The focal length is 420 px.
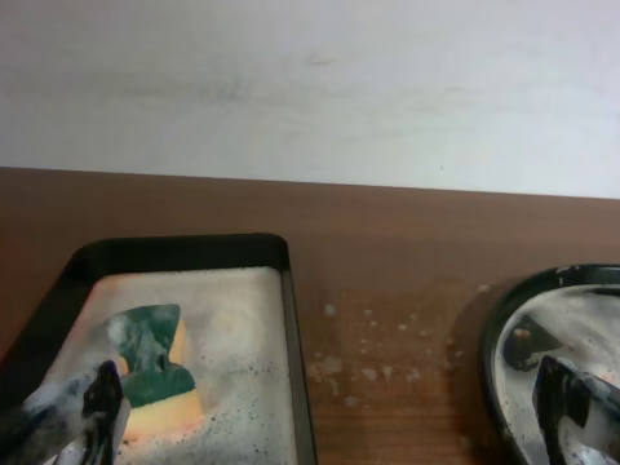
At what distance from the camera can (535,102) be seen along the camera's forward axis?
0.55 metres

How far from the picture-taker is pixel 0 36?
1.830ft

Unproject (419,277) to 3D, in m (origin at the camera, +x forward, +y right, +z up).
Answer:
(0.420, 0.111, -0.045)

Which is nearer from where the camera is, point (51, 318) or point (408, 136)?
point (51, 318)

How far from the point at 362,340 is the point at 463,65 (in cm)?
39.2

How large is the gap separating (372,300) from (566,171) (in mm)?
405

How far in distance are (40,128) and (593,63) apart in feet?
2.49

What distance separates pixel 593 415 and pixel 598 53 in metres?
0.60

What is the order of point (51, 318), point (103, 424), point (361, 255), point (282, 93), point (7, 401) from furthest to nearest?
1. point (282, 93)
2. point (361, 255)
3. point (51, 318)
4. point (7, 401)
5. point (103, 424)

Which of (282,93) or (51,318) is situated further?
(282,93)

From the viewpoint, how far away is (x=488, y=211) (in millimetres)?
555

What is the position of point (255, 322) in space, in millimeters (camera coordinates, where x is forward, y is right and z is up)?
(353, -45, -75)

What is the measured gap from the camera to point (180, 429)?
0.869ft

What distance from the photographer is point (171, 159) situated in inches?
24.50

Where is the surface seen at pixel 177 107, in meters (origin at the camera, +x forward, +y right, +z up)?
(0.585, -0.181, 0.171)

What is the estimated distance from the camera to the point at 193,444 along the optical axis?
0.845ft

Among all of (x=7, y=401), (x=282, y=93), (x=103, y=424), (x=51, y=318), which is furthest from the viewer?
(x=282, y=93)

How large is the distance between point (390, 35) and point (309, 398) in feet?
1.46

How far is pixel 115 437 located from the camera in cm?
9.9

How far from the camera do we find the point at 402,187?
617 millimetres

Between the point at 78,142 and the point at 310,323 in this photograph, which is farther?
the point at 78,142

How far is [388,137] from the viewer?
585mm

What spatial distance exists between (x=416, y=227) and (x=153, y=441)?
0.36 m
